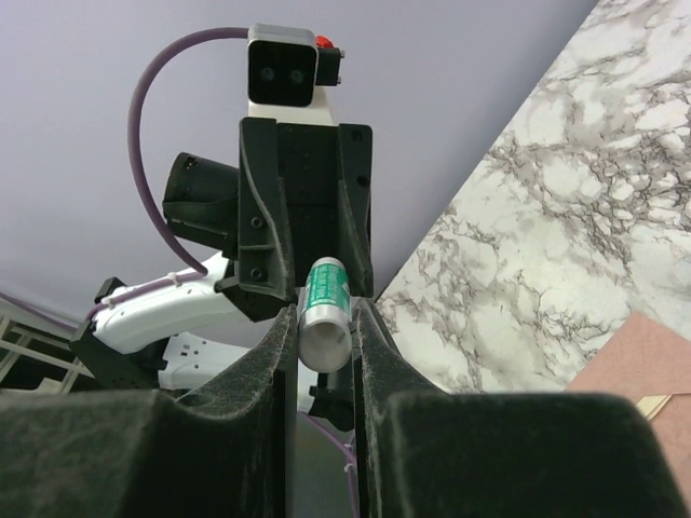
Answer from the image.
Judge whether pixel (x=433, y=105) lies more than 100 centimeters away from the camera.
no

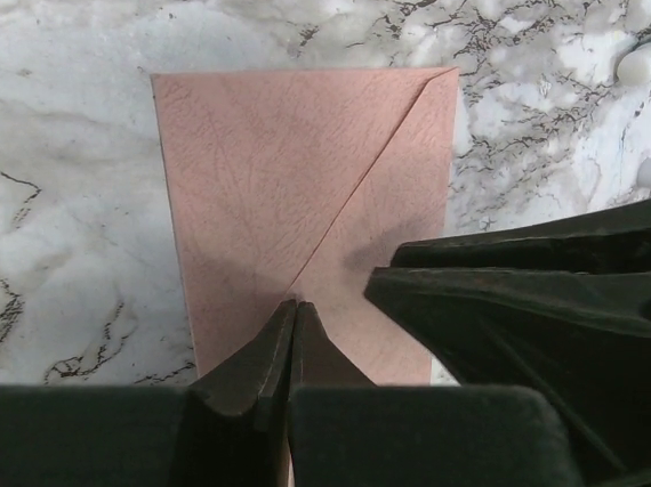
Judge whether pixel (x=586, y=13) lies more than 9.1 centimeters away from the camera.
yes

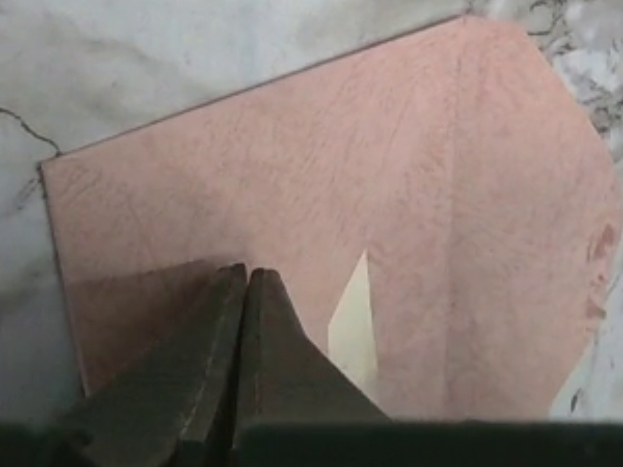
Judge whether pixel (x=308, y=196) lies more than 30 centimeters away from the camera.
no

